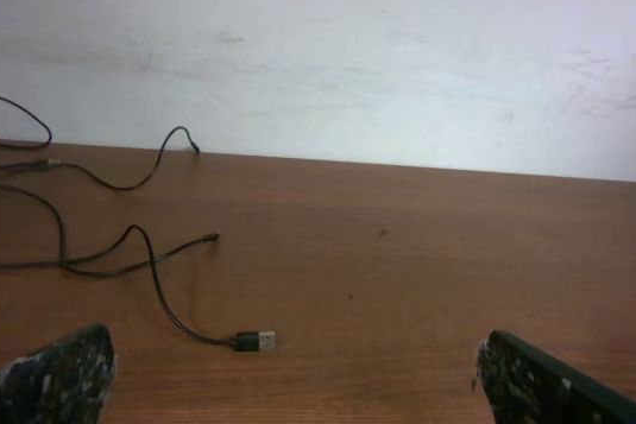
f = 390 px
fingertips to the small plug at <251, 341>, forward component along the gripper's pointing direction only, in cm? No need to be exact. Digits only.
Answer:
15
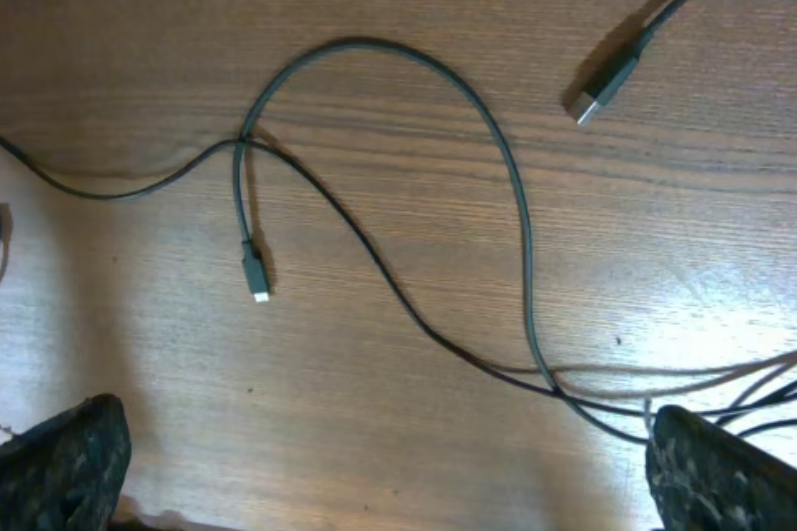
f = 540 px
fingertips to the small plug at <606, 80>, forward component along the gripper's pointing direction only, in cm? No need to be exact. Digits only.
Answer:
19
